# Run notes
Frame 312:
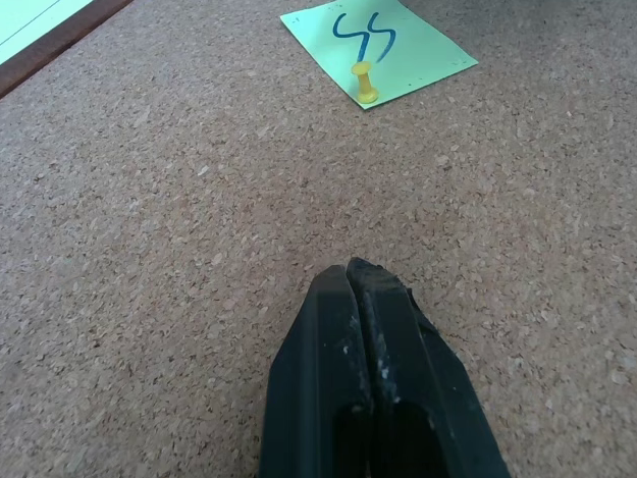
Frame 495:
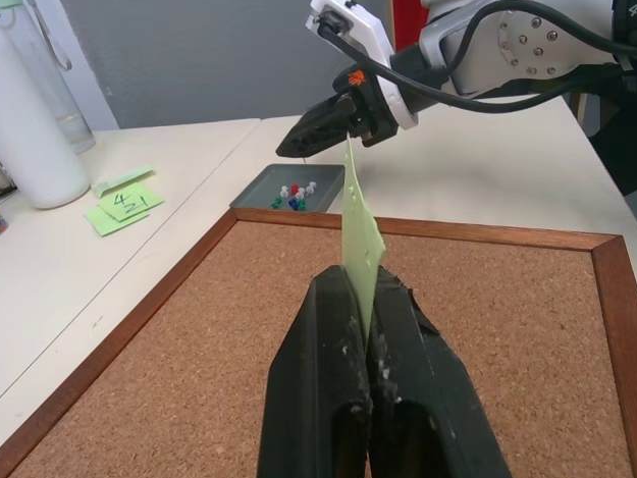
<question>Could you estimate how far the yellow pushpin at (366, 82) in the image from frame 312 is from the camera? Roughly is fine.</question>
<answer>Approximately 138 millimetres.</answer>
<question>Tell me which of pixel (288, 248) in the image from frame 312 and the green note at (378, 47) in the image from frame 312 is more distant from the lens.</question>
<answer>The farther one is the green note at (378, 47) in the image from frame 312.</answer>
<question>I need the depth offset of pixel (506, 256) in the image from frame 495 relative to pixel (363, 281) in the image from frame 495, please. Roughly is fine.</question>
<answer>Roughly 178 millimetres farther from the camera.</answer>
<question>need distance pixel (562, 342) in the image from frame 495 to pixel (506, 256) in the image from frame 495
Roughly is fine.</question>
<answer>It comes to 71 millimetres.</answer>
